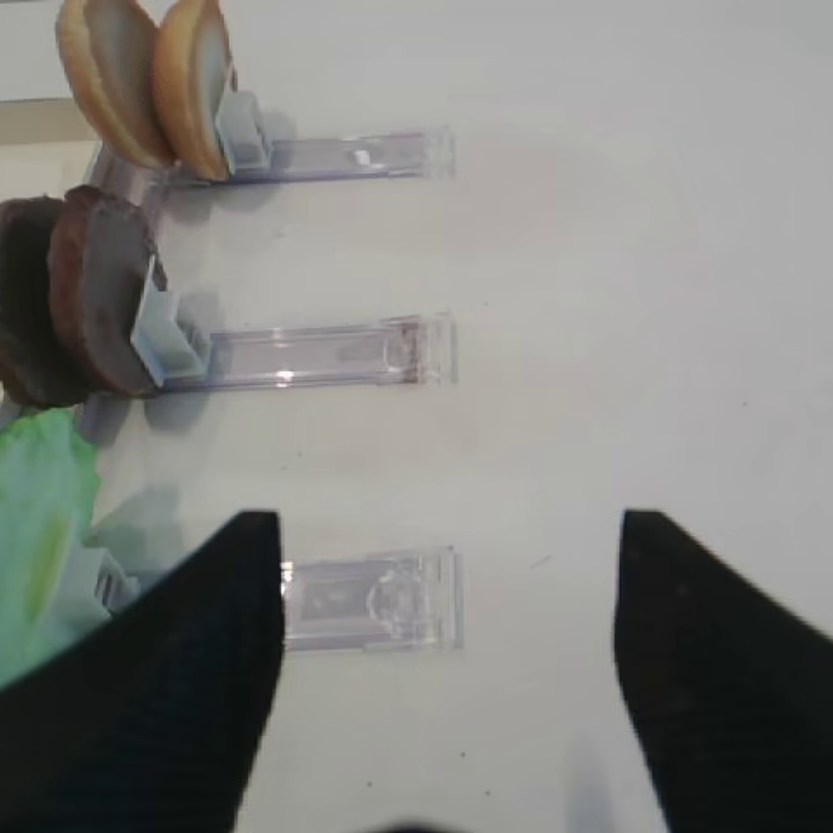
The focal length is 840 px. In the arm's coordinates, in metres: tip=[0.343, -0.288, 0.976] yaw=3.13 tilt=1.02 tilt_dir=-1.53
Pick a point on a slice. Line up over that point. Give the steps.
Slice: at (104, 35)
Where the gripper would land: (496, 824)
Error right in the image ≈ -0.159 m
Error up in the image ≈ 0.300 m
Image right, in the arm's axes = (cos(yaw), sin(yaw)) = (cos(3.13), sin(3.13)) = (-1.000, 0.012)
Image up, in the arm's axes = (-sin(yaw), cos(yaw)) = (-0.012, -1.000)
Move = error right × image right + error up × image up = -0.159 × (-1.000, 0.012) + 0.300 × (-0.012, -1.000) = (0.155, -0.302) m
Goal = tip + move = (0.343, -0.288) + (0.155, -0.302) = (0.498, -0.590) m
Length of the move = √(0.155² + (-0.302)²) = 0.339 m
Lined up before the move (within 0.02 m)? 0.339 ≥ 0.02, so no
